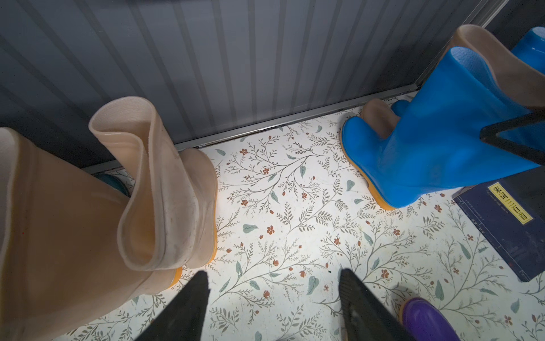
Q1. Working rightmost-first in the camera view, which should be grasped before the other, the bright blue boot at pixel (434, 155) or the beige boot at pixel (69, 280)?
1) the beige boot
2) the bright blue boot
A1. 2)

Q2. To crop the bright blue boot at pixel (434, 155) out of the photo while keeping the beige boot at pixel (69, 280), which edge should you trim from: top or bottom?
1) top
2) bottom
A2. 1)

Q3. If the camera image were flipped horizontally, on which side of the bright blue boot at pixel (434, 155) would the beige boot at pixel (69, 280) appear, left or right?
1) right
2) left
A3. 1)

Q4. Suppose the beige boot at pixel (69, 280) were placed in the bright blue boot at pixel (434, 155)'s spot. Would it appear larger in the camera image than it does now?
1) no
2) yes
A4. 1)

